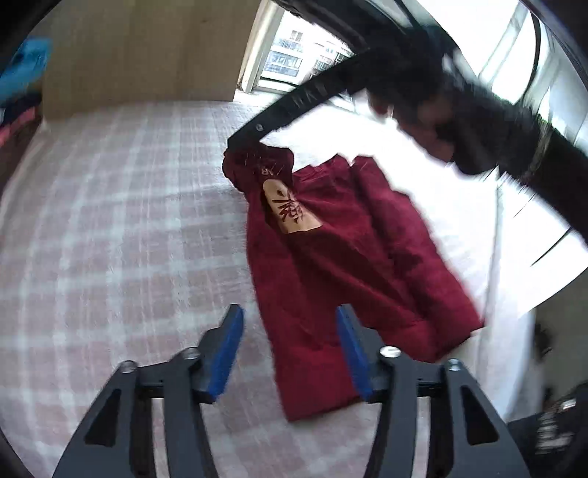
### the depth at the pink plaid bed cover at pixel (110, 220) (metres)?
Around 0.149 m.

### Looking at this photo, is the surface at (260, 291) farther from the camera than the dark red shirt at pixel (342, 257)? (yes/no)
No

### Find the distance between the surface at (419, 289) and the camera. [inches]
Close to 7.4 in.

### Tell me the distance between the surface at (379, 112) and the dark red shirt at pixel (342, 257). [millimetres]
Best guess: 121 mm.

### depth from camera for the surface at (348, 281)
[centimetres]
Estimated at 17.9 cm.

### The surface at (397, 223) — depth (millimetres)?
Roughly 226 mm.

